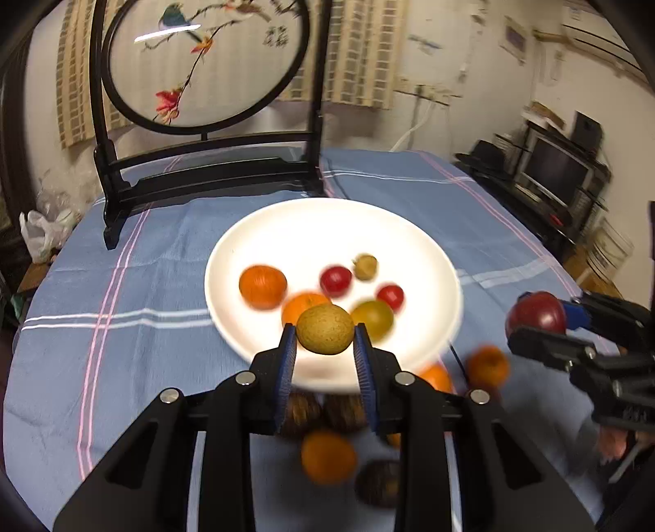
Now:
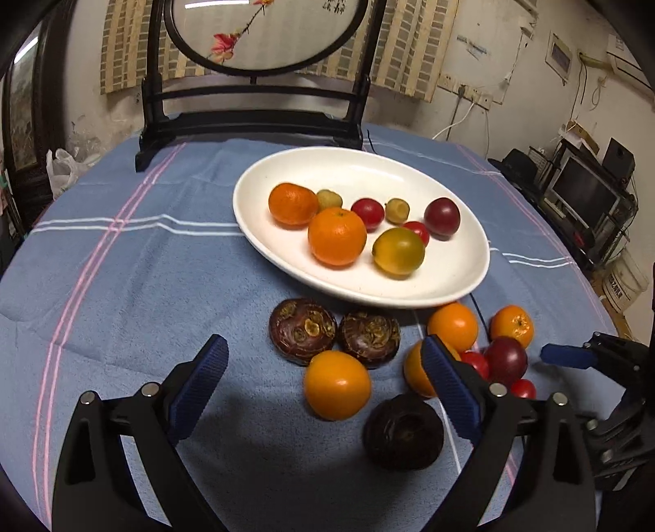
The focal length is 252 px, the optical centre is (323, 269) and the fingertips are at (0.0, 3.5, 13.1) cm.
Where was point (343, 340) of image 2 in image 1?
[328, 416]
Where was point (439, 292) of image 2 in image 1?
[412, 354]
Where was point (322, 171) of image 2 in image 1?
[287, 232]
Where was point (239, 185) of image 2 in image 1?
[209, 269]
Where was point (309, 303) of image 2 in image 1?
[294, 392]
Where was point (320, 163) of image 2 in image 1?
[284, 224]
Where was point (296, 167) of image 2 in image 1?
[261, 235]
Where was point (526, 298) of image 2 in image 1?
[504, 323]
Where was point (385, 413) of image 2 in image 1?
[372, 472]
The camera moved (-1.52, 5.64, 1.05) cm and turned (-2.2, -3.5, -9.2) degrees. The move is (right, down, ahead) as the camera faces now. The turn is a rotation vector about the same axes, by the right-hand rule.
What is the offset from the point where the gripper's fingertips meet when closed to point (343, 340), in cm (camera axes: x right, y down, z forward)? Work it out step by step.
In image 1: (328, 416)
Lens distortion: too large to triangulate
Estimated depth ~ 14.7 cm
Right of the camera ~ 1.2 cm
Down from the camera ~ 4.3 cm
Offset = (right, down, depth) - fingertips = (1.2, 4.3, 14.7) - (0.0, 3.5, 13.1) = (1.2, 0.8, 1.6) cm
Between the fingers? maybe
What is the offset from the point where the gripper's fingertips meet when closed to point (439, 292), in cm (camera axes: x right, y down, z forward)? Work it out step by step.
In image 1: (412, 354)
Lens distortion: too large to triangulate
Estimated depth ~ 18.1 cm
Right of the camera ~ 9.0 cm
Down from the camera ~ 1.8 cm
Offset = (right, down, depth) - fingertips = (9.0, 1.8, 18.1) - (0.0, 3.5, 13.1) = (9.0, -1.7, 5.0) cm
Between the fingers? no
